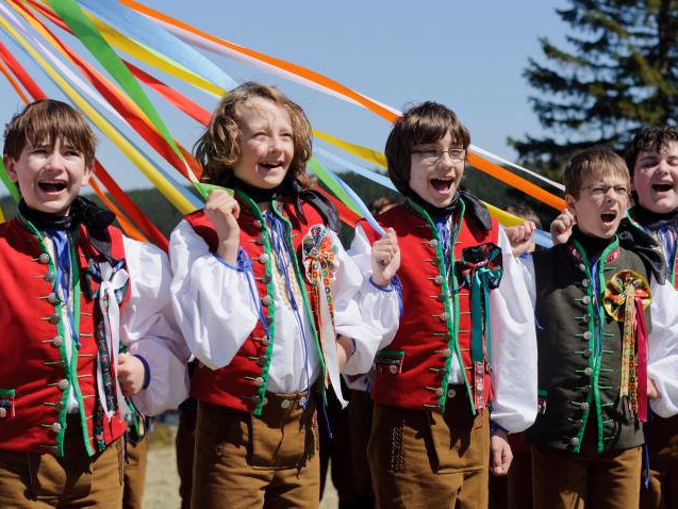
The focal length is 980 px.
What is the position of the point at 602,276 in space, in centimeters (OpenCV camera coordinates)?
(103, 9, 383)

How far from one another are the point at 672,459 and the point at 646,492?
19 cm

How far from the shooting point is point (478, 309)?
11.4 feet

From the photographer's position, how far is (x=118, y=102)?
356 cm

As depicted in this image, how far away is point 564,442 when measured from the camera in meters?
3.67

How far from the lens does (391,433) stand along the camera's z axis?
3.41 meters

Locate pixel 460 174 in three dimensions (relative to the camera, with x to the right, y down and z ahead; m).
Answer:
(0.44, -0.29, 3.56)

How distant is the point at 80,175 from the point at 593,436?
2101mm

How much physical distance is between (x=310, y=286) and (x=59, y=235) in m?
0.81

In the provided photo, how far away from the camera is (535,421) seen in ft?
12.3

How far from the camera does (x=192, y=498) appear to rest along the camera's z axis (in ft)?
10.1

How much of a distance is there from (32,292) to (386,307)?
1.17 metres

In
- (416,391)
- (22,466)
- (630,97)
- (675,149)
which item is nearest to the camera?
(22,466)

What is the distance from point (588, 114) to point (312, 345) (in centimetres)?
1979

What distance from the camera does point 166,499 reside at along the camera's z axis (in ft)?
25.0

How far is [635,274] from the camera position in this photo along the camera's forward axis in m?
3.88

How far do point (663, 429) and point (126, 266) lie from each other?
2.53m

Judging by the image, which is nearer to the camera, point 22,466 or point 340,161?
point 22,466

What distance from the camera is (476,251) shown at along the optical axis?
3.50m

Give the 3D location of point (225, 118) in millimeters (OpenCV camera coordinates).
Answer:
(-379, -451, 3253)

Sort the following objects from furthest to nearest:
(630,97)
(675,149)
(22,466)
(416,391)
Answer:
(630,97) → (675,149) → (416,391) → (22,466)

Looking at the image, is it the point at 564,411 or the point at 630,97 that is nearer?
the point at 564,411
